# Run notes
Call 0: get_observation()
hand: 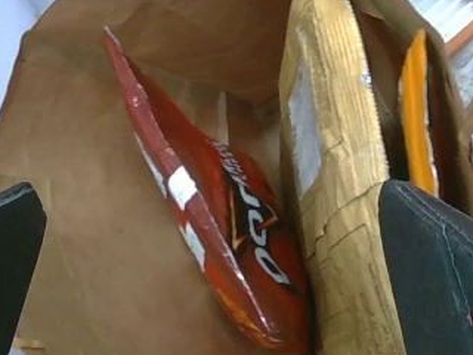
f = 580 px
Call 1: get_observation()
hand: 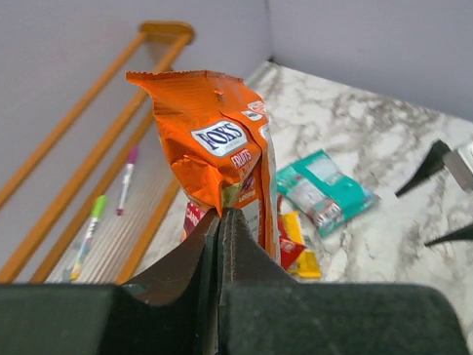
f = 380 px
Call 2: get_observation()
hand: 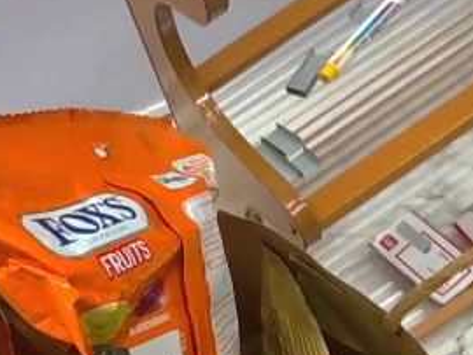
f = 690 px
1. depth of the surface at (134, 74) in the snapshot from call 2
63.6 cm or so.
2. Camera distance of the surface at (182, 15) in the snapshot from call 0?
Its depth is about 34.6 cm.
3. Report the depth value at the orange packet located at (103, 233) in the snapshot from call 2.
Its depth is about 14.3 cm.
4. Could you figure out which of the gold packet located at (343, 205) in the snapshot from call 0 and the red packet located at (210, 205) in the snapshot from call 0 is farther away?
That would be the red packet.
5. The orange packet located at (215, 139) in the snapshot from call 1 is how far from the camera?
Approximately 14.1 cm.
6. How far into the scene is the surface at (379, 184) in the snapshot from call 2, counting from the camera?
Depth: 37.4 cm.
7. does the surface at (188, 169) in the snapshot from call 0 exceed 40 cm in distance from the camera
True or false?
false
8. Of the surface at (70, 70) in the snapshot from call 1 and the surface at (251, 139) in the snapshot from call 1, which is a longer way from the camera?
I think the surface at (70, 70) in the snapshot from call 1.
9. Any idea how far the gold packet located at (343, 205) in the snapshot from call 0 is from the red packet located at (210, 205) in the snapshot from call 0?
Best guess: 6.4 cm.
